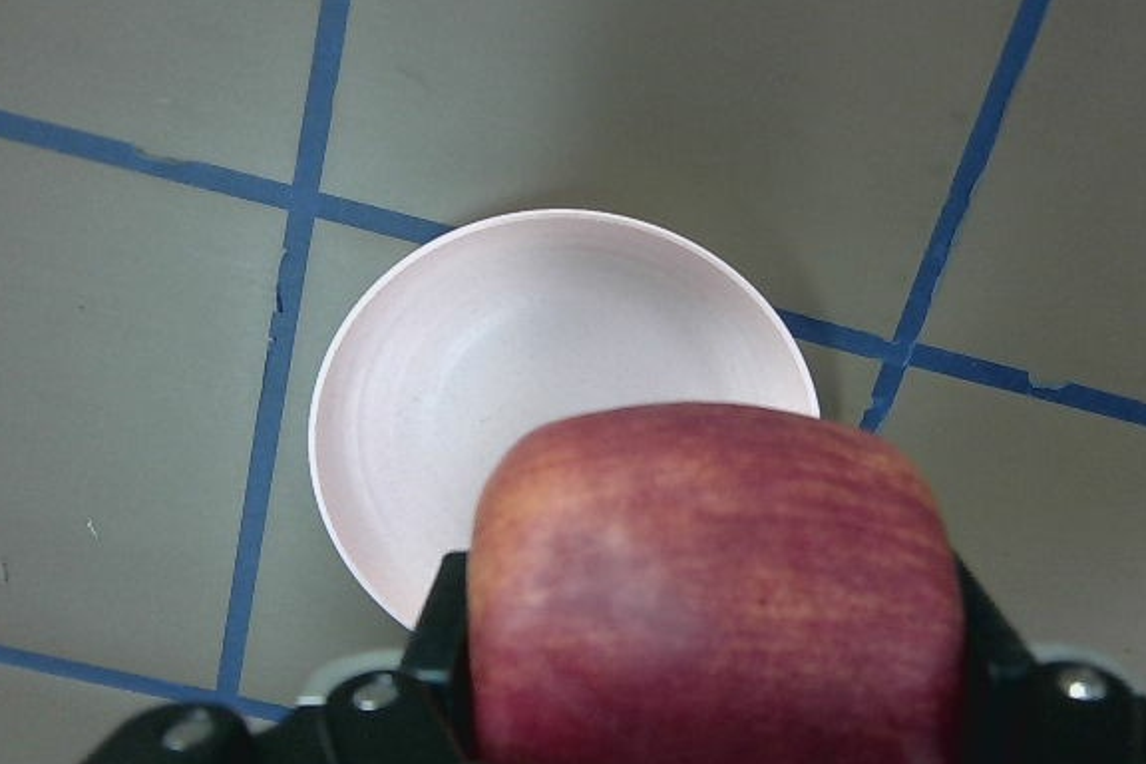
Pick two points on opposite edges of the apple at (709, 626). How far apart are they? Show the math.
True span ≈ 6.5 cm
Opposite edges: (470, 626), (961, 626)
Apparent span = 961 - 470 = 491 px
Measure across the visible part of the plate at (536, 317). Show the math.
True span ≈ 17.9 cm
Opposite edges: (315, 489), (733, 271)
Apparent span = √((733 - 315)² + (489 - 271)²) = 471 px
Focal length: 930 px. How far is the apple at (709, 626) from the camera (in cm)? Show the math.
Distance from the camera = focal length · true span / apparent span = 930 · 6.5 / 491 = 12.3 cm
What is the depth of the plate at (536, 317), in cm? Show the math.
Distance from the camera = focal length · true span / apparent span = 930 · 17.9 / 471 = 35.3 cm
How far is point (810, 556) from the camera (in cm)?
11.9
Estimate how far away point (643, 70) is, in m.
0.338
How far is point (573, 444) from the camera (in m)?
0.134
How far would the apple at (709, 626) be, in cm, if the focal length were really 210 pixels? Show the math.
Distance from the camera = focal length · true span / apparent span = 210 · 6.5 / 491 = 2.8 cm
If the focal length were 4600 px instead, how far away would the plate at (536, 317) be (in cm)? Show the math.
Distance from the camera = focal length · true span / apparent span = 4600 · 17.9 / 471 = 174.8 cm
